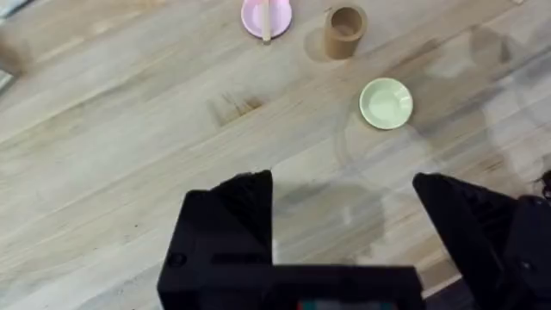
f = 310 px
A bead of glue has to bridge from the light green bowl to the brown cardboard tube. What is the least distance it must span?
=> 2.0 inches.
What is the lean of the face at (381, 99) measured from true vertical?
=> 89 degrees.
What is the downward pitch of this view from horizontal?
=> 82 degrees.
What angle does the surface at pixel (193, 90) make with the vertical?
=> 90 degrees.
